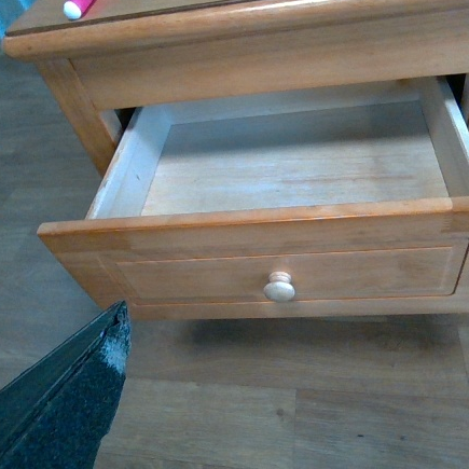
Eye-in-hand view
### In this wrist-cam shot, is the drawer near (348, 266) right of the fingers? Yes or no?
yes

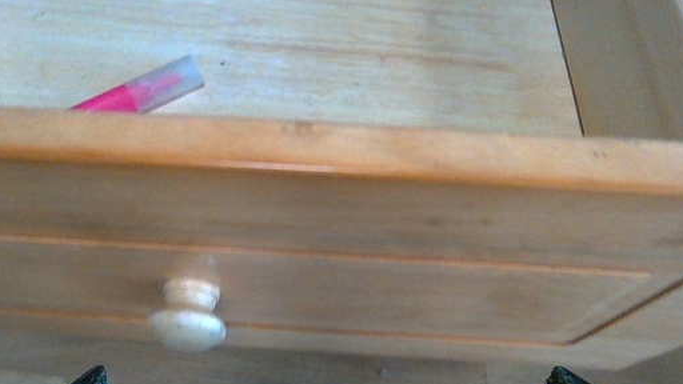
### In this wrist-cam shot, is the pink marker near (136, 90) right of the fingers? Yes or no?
no

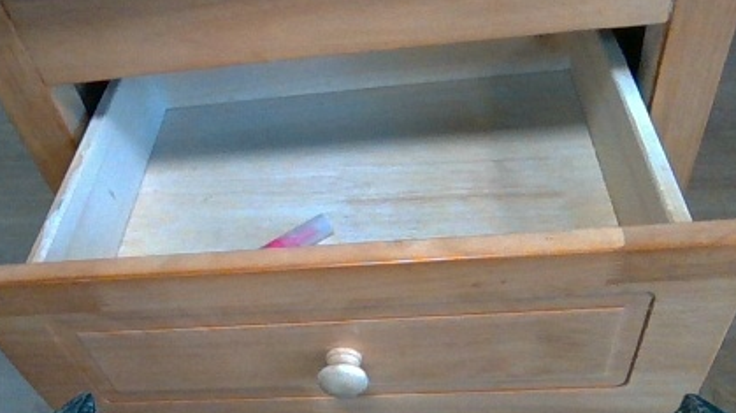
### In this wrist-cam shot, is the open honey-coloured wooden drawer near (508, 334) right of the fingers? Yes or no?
yes

